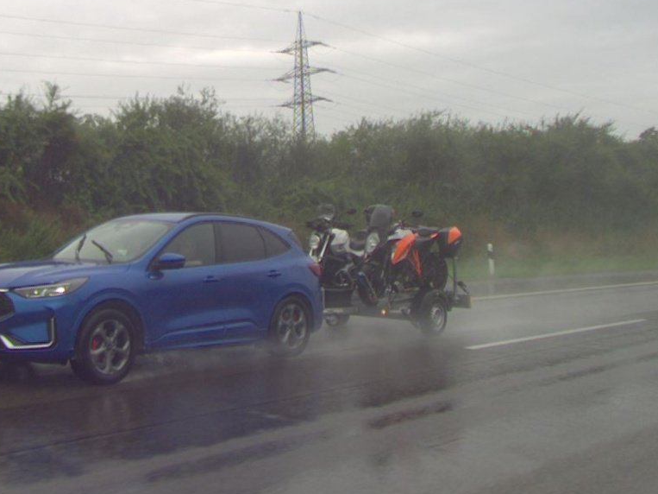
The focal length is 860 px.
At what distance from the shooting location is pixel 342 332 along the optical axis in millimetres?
10280

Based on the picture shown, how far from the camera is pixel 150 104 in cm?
2708

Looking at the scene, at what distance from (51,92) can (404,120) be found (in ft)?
60.7

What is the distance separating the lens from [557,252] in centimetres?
3937

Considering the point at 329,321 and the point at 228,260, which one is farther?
the point at 329,321

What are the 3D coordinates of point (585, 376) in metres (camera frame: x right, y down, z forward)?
(2.41, 1.21, 9.22)

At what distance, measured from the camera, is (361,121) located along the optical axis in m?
36.1

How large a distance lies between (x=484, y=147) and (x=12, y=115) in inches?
995

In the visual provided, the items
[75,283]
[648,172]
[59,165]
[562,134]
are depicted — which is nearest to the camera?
[75,283]

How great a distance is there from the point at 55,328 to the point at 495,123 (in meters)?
36.1

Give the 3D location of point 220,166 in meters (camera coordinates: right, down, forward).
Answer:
(-3.55, -2.54, 28.05)

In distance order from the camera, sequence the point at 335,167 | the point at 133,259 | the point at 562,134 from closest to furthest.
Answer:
the point at 133,259, the point at 335,167, the point at 562,134

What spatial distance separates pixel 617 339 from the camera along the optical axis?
1233 cm

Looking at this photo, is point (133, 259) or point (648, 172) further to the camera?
point (648, 172)

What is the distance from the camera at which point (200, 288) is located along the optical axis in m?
8.74

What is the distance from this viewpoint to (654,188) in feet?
177

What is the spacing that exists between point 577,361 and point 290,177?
2088 cm

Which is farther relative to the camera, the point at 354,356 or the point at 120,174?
the point at 120,174

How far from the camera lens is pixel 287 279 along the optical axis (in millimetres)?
9863

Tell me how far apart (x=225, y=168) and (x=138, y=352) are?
19848mm

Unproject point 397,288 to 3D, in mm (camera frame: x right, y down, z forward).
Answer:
(860, 531, 12066)

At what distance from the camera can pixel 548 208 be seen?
4332 cm

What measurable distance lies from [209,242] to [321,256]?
157cm
